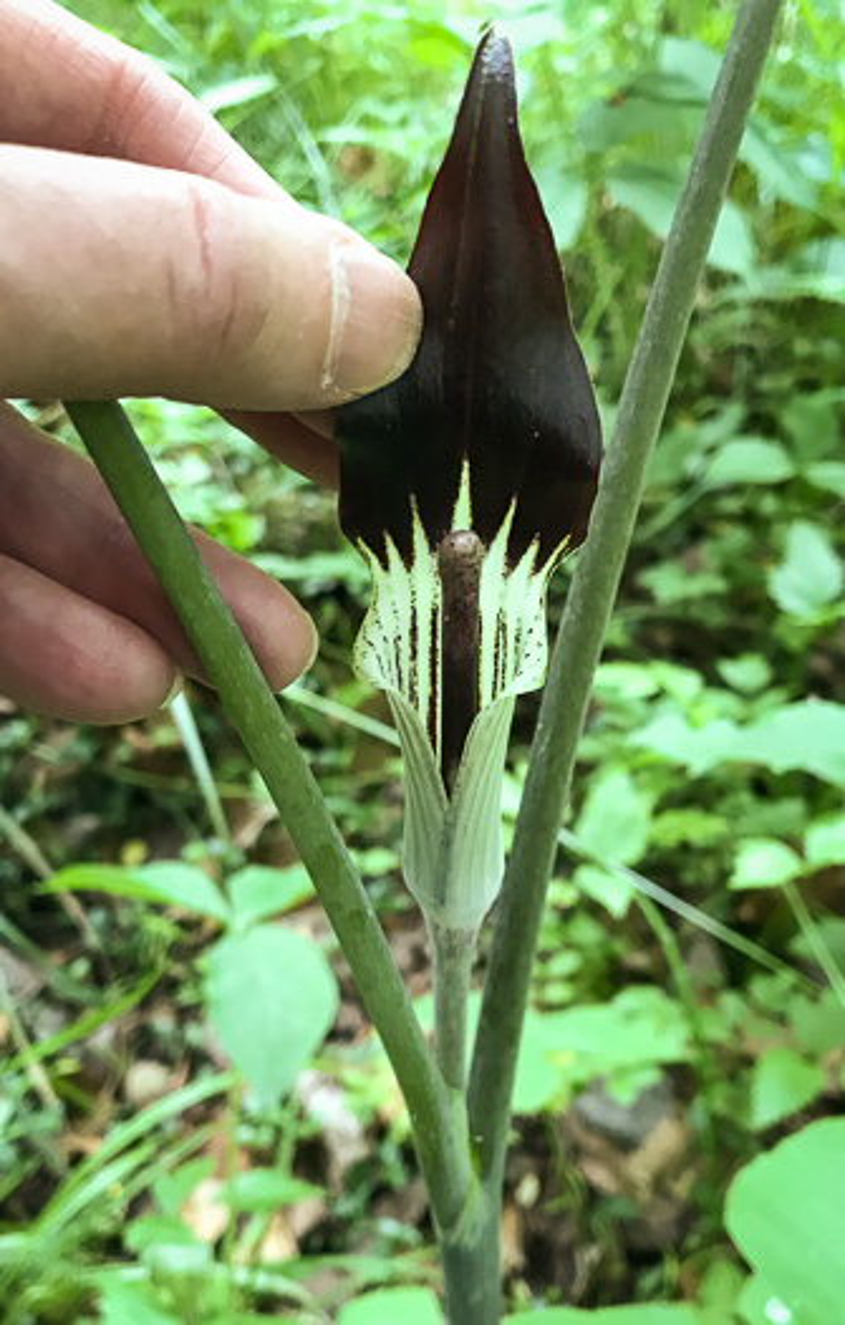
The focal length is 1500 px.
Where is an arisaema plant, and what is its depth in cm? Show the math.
Position in the image: (472, 508)
Opposite edges: (450, 1083), (503, 39)
Apparent size = sqrt((503 - 450)^2 + (1083 - 39)^2) = 1045 px
Physical size ≈ 10.3 cm
Distance from the camera = focal length * physical size / apparent size = 1500 * 10.3 / 1045 = 14.8 cm
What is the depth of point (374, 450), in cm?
14.7
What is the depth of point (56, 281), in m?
0.133
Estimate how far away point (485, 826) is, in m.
0.158
